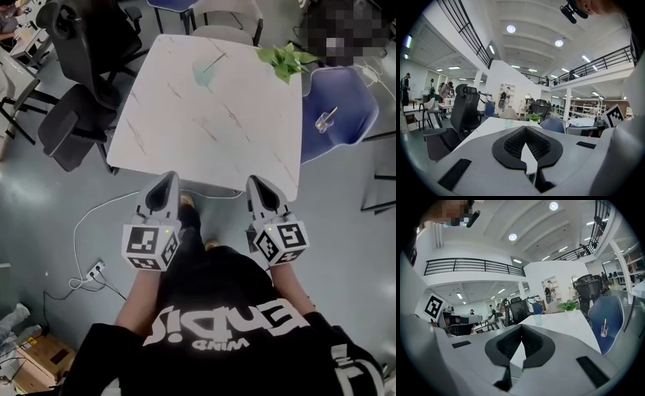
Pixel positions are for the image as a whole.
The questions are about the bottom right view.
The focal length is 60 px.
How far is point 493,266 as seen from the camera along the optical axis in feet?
9.60

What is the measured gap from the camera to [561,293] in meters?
2.86

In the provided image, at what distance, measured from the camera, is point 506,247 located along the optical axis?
12.341ft

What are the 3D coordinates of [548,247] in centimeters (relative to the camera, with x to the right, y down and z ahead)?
(281.2, -548.8, 488.8)

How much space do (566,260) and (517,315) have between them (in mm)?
5505

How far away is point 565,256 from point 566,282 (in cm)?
292.8

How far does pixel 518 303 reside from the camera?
5.732 feet

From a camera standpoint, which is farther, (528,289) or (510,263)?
(528,289)

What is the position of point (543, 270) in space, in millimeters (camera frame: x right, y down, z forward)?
(1345, -1700, 3405)

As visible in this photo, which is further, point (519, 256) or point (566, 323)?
point (519, 256)

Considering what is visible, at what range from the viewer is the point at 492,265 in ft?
9.50

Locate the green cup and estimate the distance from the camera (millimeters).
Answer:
[537, 319], 521 millimeters

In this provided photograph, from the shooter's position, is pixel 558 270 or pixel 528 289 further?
pixel 528 289

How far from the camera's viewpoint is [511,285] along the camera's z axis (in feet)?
15.61

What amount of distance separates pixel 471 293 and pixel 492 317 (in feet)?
11.34

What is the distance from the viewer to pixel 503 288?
14.044ft

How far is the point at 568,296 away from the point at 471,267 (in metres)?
5.21

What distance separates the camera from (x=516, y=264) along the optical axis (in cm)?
585.1
